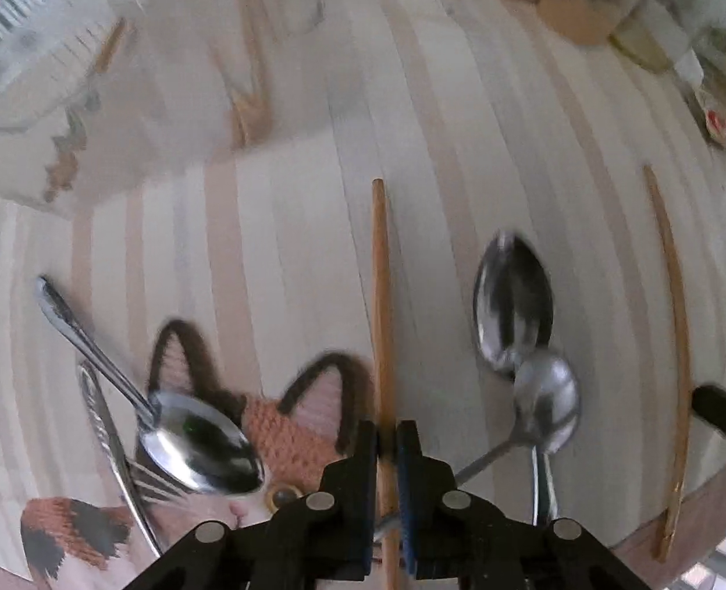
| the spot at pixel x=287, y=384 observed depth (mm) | 114 |
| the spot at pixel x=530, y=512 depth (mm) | 106 |
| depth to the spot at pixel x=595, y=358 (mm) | 117 |
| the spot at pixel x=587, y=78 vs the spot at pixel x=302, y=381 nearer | spot at pixel x=302, y=381 |
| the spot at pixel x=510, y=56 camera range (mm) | 144 |
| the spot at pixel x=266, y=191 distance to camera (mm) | 126 |
